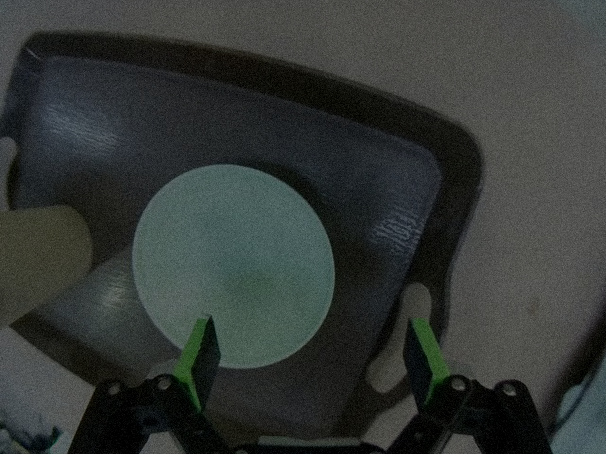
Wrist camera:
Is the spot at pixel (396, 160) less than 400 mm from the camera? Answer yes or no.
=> yes
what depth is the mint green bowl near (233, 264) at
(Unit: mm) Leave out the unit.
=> 181
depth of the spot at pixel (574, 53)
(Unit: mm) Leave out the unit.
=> 182
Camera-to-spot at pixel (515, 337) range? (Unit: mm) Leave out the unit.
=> 226
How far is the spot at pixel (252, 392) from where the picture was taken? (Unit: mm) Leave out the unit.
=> 253
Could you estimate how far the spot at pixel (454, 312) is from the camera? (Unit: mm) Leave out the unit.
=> 228
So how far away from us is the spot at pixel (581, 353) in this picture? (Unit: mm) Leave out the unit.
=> 223
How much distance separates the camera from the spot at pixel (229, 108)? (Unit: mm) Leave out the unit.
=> 215
